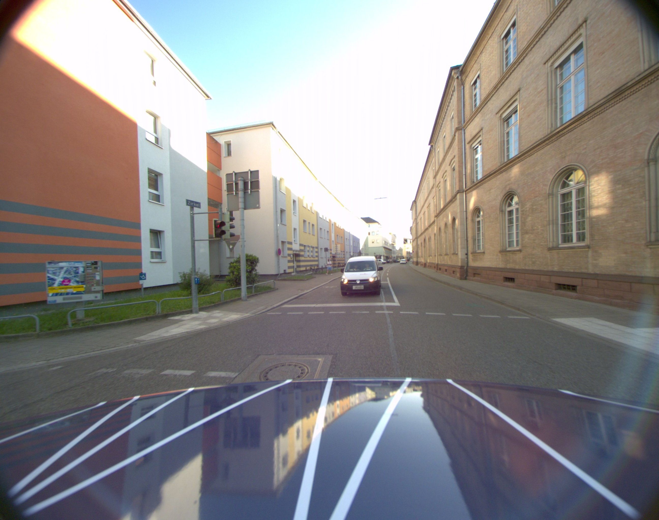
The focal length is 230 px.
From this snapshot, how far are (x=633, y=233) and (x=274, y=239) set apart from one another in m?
17.2

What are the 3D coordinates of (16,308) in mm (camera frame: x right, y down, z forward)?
(-8684, 1269, 6392)

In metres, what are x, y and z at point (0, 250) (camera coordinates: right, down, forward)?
(-8.73, -0.33, 6.11)

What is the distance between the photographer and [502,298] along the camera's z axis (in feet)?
30.5

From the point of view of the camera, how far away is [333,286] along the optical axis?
15952 millimetres

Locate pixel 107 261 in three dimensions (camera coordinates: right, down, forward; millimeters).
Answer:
(-8393, -50, 8714)

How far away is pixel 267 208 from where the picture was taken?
18.1 meters

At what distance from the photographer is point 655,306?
5608mm

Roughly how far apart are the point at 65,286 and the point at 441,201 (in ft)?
84.6

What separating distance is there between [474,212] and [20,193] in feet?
63.4

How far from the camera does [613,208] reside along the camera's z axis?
6580mm

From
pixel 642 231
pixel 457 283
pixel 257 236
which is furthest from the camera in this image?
pixel 257 236

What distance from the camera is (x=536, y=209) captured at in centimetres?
941

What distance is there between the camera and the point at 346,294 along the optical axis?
11.0 metres

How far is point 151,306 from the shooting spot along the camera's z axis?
6.67m

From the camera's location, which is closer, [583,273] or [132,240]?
[583,273]

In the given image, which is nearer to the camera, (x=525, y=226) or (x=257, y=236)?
(x=525, y=226)

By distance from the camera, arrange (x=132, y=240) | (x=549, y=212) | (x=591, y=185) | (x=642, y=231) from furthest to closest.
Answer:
1. (x=132, y=240)
2. (x=549, y=212)
3. (x=591, y=185)
4. (x=642, y=231)

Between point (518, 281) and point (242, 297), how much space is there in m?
12.1

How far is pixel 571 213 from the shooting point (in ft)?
27.4

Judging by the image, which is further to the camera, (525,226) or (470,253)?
(470,253)

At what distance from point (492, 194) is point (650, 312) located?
27.6 feet

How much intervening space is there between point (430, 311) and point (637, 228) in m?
5.54
